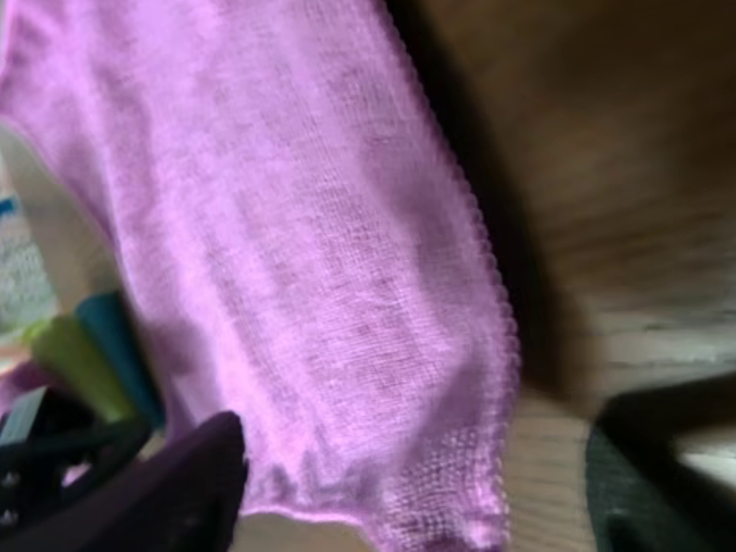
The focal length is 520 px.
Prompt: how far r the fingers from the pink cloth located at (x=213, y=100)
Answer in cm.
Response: 12.8 centimetres

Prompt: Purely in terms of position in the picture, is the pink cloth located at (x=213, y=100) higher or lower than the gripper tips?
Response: higher

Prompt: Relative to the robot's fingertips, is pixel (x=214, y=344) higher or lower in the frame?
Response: higher

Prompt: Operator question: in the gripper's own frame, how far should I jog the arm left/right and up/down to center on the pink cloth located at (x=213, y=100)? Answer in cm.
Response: left 6.5 centimetres, then up 5.1 centimetres

